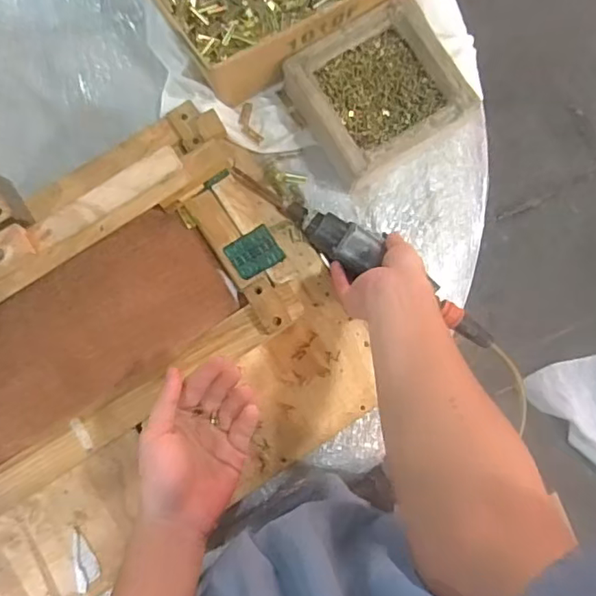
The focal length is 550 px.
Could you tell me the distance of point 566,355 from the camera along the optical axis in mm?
1459

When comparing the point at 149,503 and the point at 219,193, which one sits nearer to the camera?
the point at 149,503

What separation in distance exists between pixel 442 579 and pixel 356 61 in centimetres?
54.8

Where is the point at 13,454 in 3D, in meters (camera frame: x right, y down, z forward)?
(-0.314, 0.171, 0.603)

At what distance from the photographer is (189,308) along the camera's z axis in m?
0.610

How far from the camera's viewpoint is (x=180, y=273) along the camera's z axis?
24.11 inches

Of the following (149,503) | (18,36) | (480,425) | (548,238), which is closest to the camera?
(480,425)

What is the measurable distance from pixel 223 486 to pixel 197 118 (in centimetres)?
39.4

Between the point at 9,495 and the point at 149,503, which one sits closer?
the point at 149,503

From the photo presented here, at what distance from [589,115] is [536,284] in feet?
1.574

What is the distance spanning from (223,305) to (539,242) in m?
1.129

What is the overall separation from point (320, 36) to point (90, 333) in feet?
1.363

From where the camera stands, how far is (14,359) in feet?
1.900

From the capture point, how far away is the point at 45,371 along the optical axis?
583 millimetres

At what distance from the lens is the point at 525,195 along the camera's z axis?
1.493m

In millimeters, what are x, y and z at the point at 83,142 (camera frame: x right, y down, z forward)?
(-279, -202, 696)

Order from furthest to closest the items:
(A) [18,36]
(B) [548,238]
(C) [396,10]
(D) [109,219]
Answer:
(B) [548,238] > (A) [18,36] > (C) [396,10] > (D) [109,219]

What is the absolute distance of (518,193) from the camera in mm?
1493

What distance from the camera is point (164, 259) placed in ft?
2.010

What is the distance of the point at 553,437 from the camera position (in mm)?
1454

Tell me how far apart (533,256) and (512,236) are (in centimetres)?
7.6

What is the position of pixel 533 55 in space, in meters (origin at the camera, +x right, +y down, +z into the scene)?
(0.632, -0.657, 1.476)

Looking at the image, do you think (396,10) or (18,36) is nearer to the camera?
(396,10)
